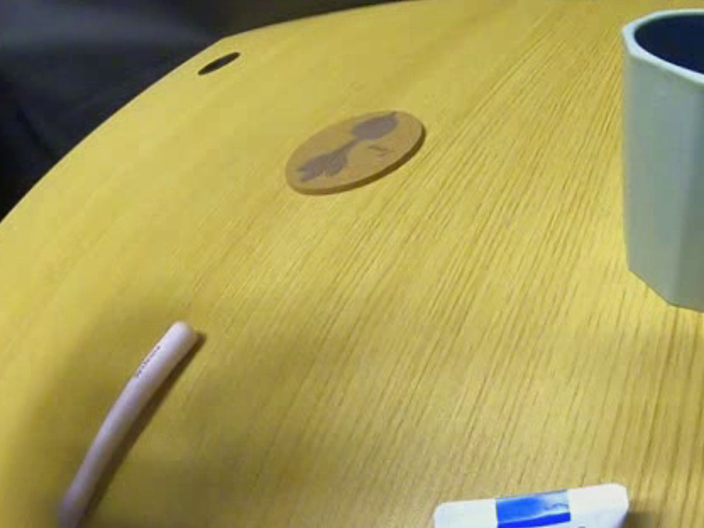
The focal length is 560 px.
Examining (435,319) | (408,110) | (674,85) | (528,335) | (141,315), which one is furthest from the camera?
(408,110)

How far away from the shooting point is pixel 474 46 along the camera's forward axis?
0.411 m

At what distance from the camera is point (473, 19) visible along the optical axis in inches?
18.60

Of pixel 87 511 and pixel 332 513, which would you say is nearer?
pixel 332 513

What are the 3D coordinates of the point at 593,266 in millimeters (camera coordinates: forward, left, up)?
(202, -93, 1)

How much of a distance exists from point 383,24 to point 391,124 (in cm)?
27.6

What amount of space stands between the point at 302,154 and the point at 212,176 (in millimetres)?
77

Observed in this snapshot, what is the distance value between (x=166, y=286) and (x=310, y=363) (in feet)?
0.425

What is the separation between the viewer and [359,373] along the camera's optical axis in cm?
20.7

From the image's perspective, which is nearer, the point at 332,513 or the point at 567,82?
the point at 332,513

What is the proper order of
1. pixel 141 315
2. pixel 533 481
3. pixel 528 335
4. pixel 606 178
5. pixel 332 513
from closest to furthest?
1. pixel 533 481
2. pixel 332 513
3. pixel 528 335
4. pixel 606 178
5. pixel 141 315

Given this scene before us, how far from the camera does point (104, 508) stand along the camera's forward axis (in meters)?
0.216

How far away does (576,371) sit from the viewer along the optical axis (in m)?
0.170

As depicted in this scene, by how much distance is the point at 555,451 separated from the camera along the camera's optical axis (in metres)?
0.152

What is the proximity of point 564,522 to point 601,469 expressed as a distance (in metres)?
0.031

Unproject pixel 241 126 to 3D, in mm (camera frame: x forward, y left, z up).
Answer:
(436, 97, 129)

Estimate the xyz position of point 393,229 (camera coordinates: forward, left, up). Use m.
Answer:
(0.262, -0.019, 0.018)

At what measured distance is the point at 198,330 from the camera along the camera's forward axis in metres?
0.266

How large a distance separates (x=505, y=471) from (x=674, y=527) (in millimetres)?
57

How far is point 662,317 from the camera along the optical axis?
0.566 ft

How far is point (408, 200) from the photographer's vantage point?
275 mm

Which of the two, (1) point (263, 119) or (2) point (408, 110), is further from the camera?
(1) point (263, 119)

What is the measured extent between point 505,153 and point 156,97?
536mm
